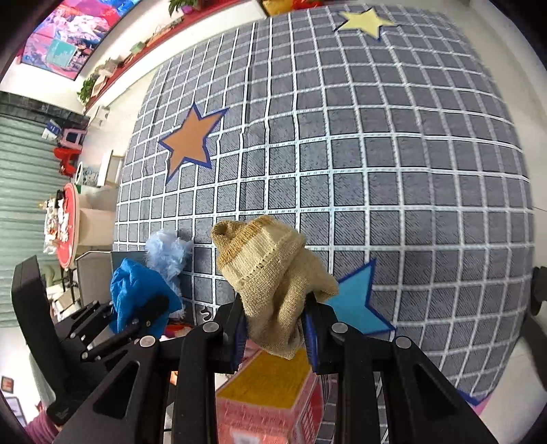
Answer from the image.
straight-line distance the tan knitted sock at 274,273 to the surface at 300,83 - 27 cm.
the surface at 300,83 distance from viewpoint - 24 cm.
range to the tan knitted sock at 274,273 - 9 cm.
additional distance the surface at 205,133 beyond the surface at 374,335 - 9 cm.
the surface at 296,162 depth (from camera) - 24 cm.
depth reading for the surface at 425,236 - 18 cm.
